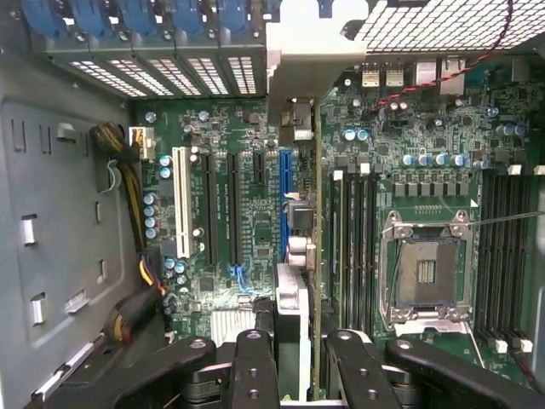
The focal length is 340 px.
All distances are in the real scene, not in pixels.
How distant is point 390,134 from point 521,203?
0.12m

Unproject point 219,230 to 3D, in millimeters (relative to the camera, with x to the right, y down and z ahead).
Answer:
(-43, 18, 274)

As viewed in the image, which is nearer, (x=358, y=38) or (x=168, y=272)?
(x=358, y=38)

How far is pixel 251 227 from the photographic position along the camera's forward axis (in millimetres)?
274

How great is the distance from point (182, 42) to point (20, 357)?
0.16 m

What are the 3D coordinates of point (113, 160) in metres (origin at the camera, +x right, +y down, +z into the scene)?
(-0.105, -0.032, 0.221)

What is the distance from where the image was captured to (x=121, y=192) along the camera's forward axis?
249 millimetres

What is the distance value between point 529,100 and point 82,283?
349 millimetres

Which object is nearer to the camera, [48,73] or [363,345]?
[363,345]

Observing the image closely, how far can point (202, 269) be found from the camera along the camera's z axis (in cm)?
27.7

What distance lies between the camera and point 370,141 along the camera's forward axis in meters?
0.27

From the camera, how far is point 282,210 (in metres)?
0.27

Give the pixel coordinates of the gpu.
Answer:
(316,239)

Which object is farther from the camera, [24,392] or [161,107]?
[161,107]

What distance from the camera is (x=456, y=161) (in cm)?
26.1

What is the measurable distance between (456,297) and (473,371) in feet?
0.73

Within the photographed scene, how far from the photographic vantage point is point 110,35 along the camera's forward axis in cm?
15.1

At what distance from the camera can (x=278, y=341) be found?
119mm
